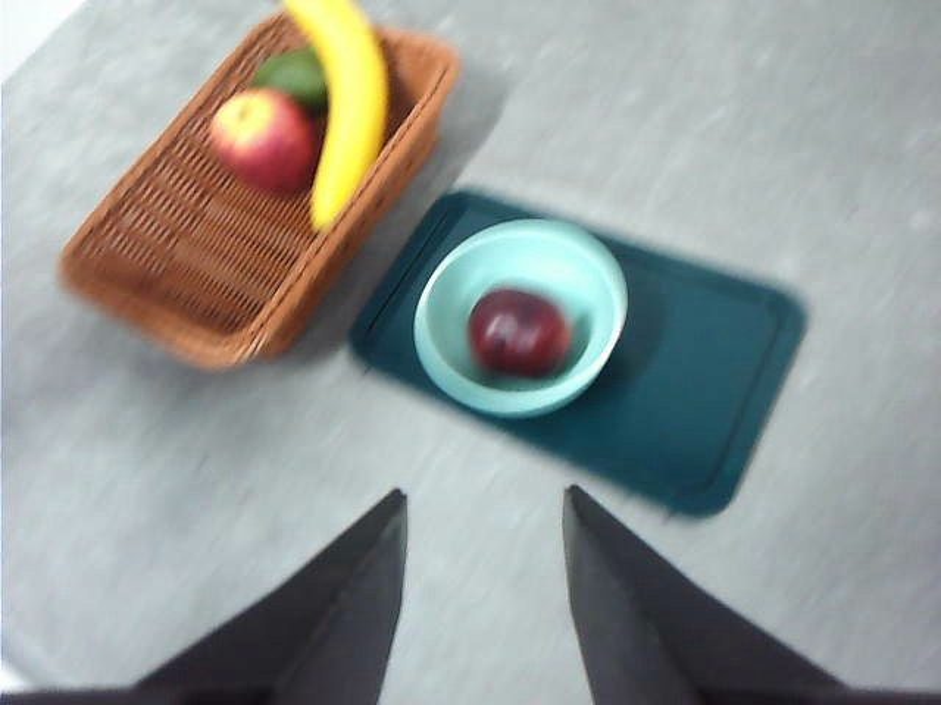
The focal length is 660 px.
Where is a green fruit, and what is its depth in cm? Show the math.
Location: (296, 72)
Edge pixels: (288, 94), (310, 47)
Size in pixels = sqrt((310 - 288)^2 + (94 - 47)^2) = 52 px
Actual size: about 4.2 cm
Distance = focal length * actual size / size in pixels = 660 * 4.2 / 52 = 53.3 cm
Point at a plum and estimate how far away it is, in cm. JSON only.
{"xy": [518, 332], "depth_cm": 37.8}
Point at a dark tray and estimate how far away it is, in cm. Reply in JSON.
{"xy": [707, 382], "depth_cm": 39.9}
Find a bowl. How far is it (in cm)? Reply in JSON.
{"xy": [441, 316], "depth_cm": 41.1}
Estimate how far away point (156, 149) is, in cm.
50.5
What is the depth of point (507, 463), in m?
0.41
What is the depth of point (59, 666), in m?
0.40
